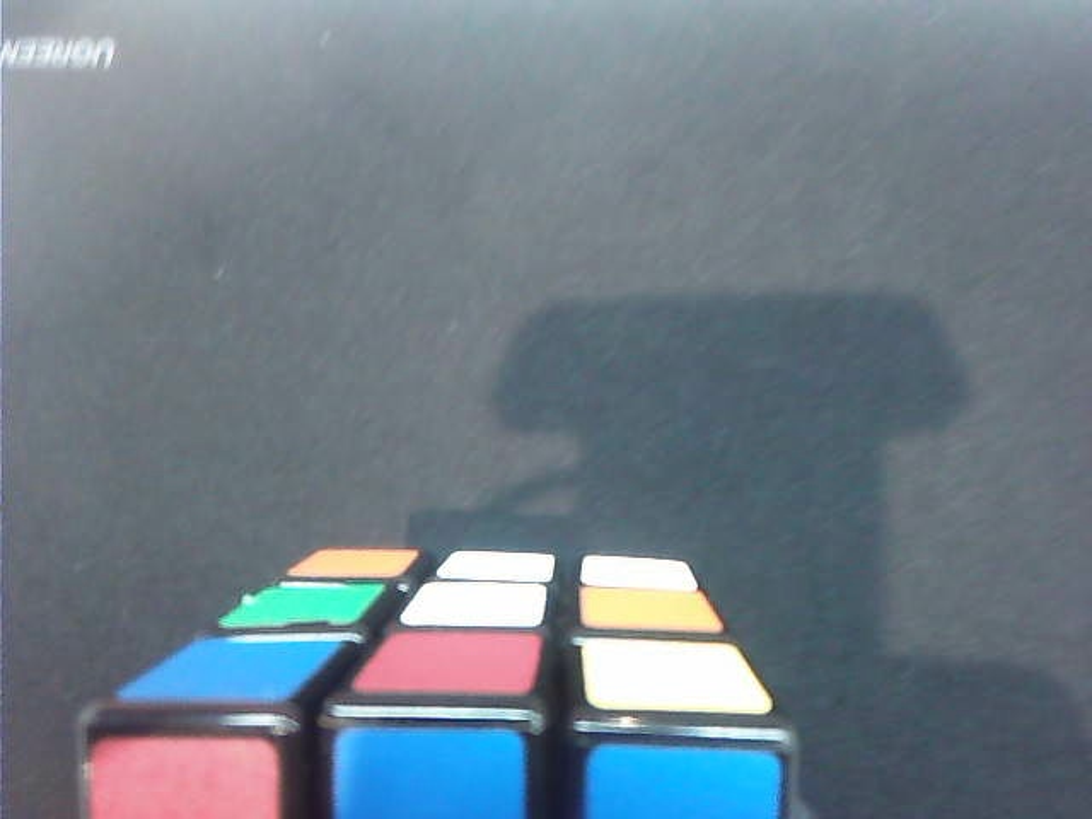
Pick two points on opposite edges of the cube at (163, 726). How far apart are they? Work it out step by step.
Physical span ≈ 1.9 cm
Edges: (81, 726), (311, 726)
Span in the image = 311 - 81 = 230 px
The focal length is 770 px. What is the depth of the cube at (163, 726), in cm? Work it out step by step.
Distance = focal length · physical span / span in the image = 770 · 1.9 / 230 = 6.4 cm
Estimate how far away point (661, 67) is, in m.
0.163
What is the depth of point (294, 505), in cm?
16.1
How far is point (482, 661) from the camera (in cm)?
7.9
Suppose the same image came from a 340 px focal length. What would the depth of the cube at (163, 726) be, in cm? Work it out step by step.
Distance = focal length · physical span / span in the image = 340 · 1.9 / 230 = 2.8 cm
